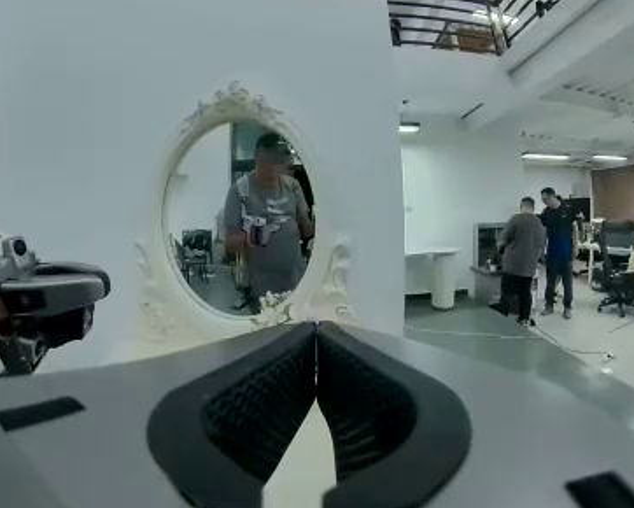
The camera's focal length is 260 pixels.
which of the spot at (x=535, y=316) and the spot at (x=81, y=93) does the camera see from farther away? That's the spot at (x=535, y=316).
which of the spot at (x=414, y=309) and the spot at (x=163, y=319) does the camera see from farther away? That's the spot at (x=414, y=309).
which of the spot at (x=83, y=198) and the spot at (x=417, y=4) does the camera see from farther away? That's the spot at (x=417, y=4).
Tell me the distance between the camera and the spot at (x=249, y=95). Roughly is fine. The camera is 61 centimeters from the spot at (x=249, y=95).
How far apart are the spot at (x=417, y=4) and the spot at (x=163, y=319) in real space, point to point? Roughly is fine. I'd say 340 centimeters.
